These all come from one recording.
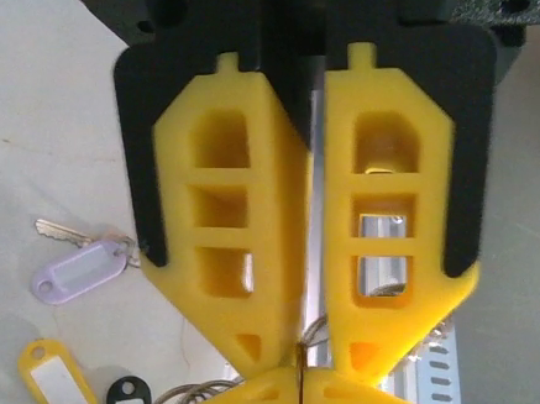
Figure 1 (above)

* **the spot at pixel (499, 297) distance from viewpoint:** 39 cm
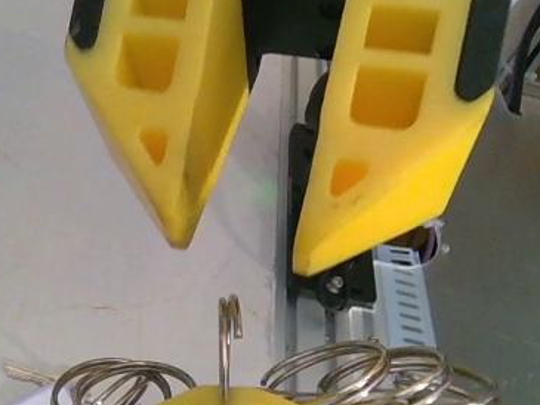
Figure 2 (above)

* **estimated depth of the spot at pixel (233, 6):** 12 cm
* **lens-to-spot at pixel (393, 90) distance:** 10 cm
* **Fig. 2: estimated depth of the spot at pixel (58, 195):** 44 cm
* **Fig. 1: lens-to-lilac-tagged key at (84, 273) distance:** 27 cm
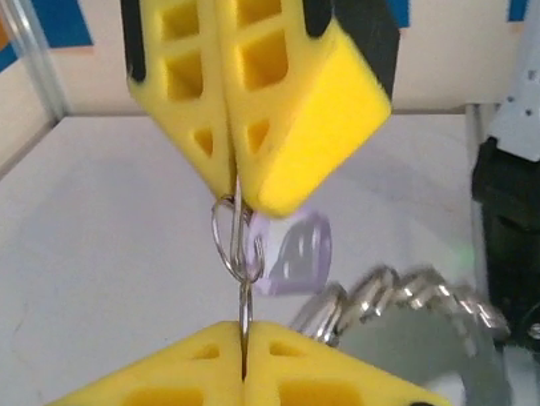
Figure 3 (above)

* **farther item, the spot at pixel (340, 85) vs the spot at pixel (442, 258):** the spot at pixel (442, 258)
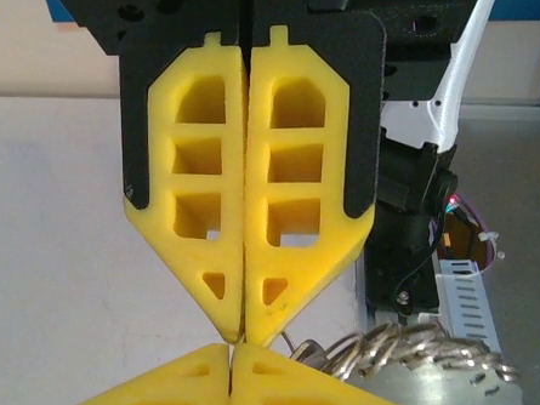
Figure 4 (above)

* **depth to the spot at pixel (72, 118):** 77 cm
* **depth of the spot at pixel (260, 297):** 10 cm
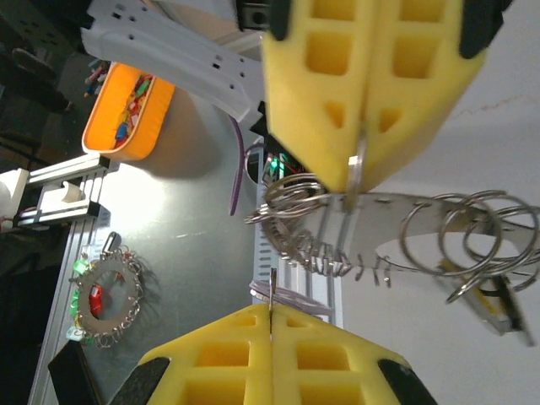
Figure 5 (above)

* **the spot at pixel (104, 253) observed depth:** 62 cm
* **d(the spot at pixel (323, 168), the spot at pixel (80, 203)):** 73 cm
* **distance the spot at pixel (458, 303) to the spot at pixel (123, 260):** 52 cm
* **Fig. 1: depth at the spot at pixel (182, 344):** 27 cm
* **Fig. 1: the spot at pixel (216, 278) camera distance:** 9 cm
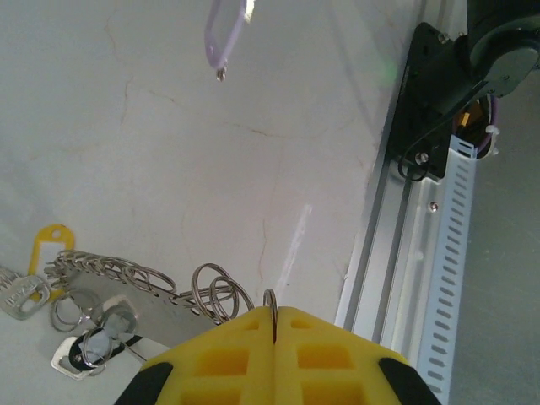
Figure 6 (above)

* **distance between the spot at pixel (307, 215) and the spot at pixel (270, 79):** 13 cm
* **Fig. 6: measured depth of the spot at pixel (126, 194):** 24 cm
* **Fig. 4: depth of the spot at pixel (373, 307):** 49 cm
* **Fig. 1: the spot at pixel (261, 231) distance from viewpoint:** 8 cm
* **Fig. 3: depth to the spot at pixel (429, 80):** 77 cm
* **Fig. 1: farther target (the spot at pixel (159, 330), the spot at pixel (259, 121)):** the spot at pixel (159, 330)
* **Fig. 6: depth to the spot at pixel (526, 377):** 33 cm
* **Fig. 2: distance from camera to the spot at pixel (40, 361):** 35 cm
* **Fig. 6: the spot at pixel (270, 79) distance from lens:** 31 cm
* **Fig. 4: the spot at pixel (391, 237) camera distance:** 51 cm
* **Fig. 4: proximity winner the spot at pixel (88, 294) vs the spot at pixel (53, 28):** the spot at pixel (88, 294)
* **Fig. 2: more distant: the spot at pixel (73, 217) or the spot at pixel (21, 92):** the spot at pixel (21, 92)
